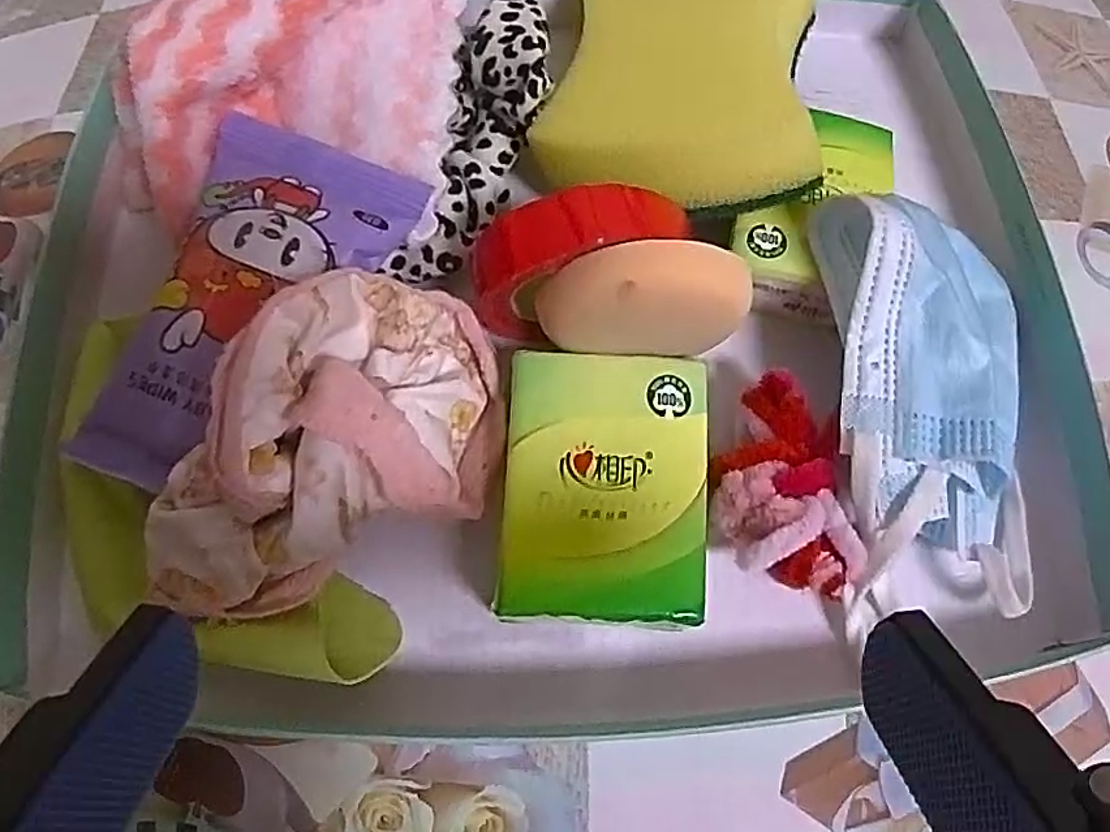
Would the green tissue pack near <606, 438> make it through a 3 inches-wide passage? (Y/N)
Y
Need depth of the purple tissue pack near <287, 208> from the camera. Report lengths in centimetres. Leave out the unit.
19.3
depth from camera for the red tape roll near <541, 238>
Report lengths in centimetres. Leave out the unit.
17.6
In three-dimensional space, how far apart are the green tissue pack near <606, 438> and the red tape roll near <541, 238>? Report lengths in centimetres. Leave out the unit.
4.8
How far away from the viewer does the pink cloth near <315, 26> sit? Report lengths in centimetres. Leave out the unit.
19.6
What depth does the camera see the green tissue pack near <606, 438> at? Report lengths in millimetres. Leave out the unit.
185
